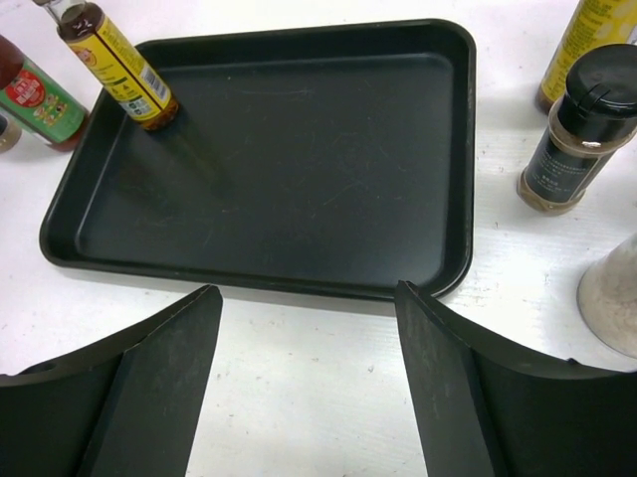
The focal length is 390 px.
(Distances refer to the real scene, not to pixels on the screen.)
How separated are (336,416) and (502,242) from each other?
158 millimetres

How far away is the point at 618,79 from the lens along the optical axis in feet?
0.575

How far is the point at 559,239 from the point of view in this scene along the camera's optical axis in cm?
25.5

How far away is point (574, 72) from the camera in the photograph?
182 mm

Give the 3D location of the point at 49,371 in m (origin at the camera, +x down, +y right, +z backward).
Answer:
(0.024, -0.050, -0.071)

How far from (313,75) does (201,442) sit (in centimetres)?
31.0

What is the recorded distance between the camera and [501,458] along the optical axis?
0.225ft

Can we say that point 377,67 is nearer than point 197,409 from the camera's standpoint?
No

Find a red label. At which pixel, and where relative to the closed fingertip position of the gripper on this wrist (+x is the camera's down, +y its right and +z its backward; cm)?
(35, 104), offset (-13.9, -24.3, -18.8)

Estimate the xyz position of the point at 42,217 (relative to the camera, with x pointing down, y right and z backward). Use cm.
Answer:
(-2.3, -26.2, -36.4)

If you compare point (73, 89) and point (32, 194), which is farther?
point (73, 89)

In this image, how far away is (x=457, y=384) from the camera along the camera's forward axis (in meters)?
0.085

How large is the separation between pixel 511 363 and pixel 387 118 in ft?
0.906

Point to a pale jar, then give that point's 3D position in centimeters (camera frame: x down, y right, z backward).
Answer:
(612, 299), at (3.0, 15.3, -20.2)

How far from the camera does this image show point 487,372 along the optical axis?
7.0 centimetres

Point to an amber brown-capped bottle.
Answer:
(587,45)

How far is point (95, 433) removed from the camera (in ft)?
0.223

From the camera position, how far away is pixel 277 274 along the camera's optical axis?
0.944 feet

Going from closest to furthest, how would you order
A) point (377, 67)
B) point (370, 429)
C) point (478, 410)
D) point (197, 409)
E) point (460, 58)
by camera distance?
point (478, 410) → point (197, 409) → point (370, 429) → point (460, 58) → point (377, 67)

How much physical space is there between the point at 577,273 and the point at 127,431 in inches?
10.32
